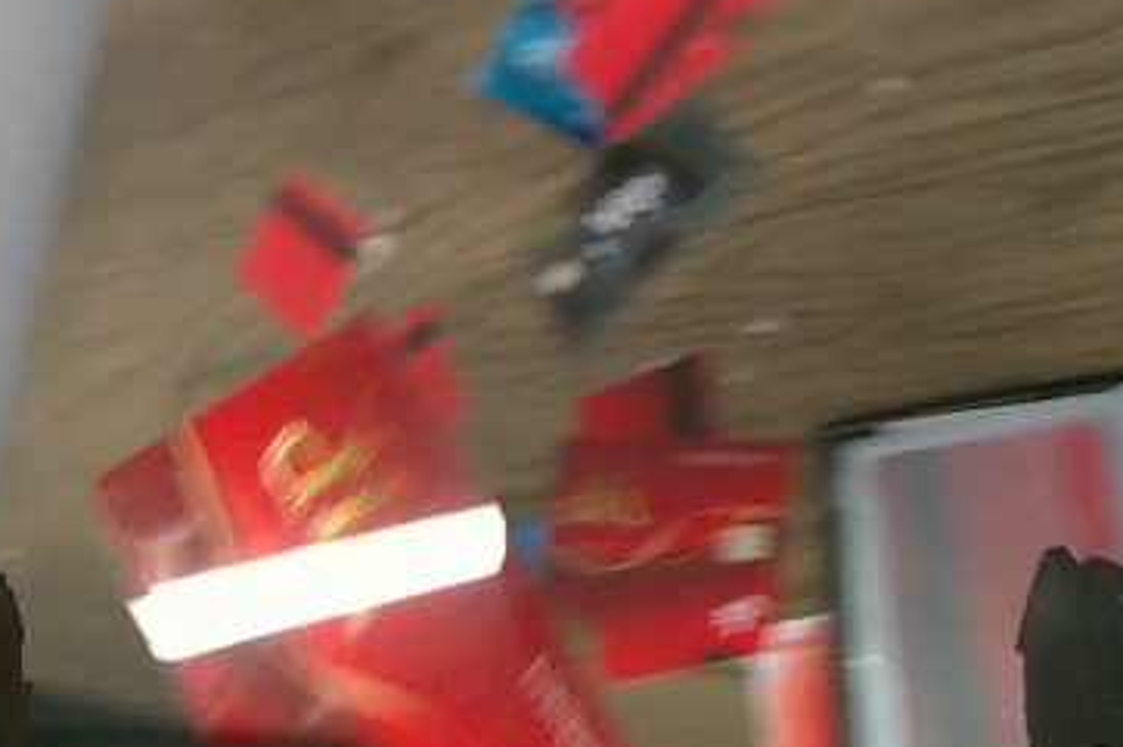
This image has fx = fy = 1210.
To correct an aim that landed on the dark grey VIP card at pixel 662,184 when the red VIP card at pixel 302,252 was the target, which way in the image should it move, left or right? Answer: Left.
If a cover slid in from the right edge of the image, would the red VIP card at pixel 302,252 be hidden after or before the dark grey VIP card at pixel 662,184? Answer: After.
